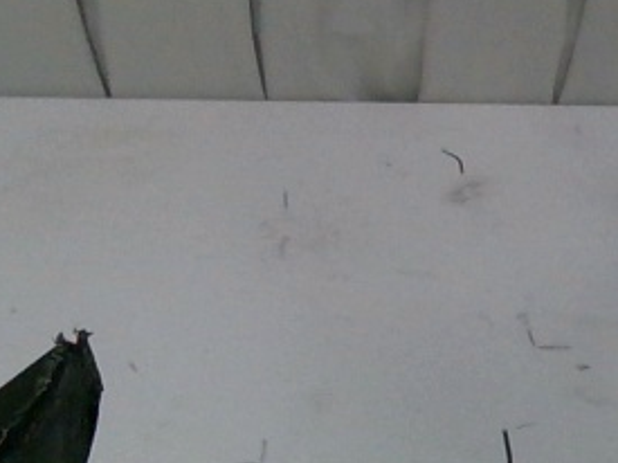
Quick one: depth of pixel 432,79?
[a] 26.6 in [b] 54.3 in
[a] 26.6 in
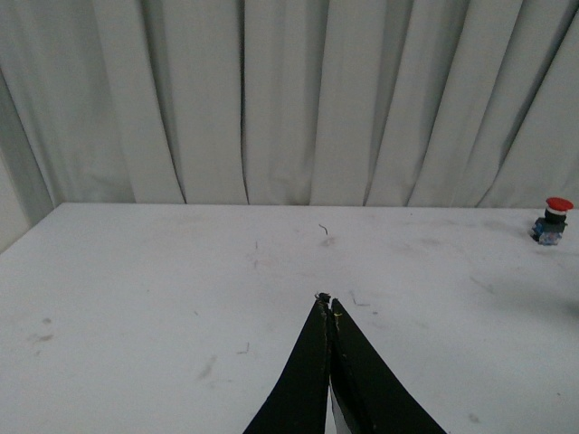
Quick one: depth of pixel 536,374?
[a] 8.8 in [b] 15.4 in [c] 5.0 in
[b] 15.4 in
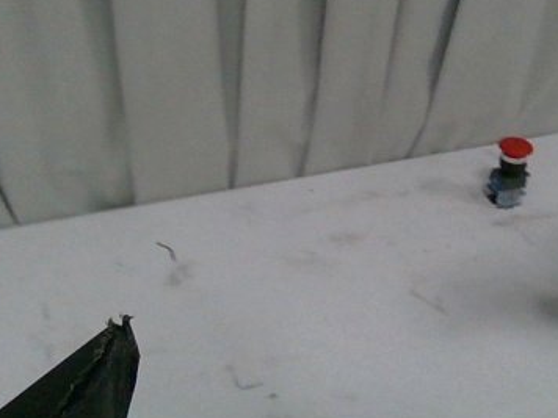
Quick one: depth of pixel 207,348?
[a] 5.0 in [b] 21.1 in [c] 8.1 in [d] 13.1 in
[b] 21.1 in
